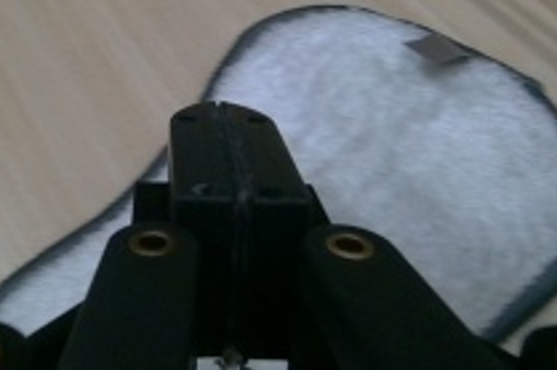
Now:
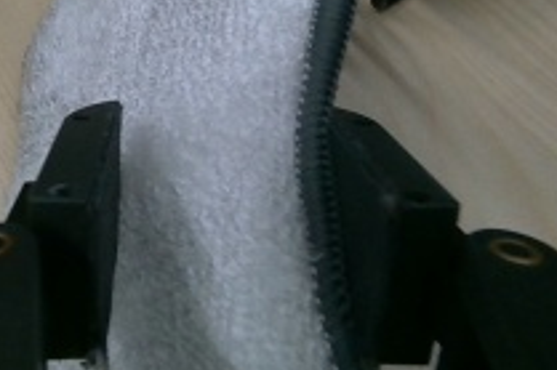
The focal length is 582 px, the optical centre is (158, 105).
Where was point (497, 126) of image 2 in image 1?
out of view
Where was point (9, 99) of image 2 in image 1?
hidden
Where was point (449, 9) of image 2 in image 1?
out of view
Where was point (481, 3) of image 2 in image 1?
out of view
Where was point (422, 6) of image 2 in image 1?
out of view
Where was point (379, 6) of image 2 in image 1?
out of view
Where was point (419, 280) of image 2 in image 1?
on the gripper
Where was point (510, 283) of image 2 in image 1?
on the gripper
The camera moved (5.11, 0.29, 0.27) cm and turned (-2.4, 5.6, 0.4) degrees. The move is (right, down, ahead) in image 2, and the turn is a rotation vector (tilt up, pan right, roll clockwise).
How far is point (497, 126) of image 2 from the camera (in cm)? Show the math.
Same point in image 1: out of view, so can't triangulate
Depth ~ 15.3 cm
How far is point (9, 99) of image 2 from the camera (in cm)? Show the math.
Same point in image 1: hidden, so can't triangulate
Depth ~ 16.8 cm
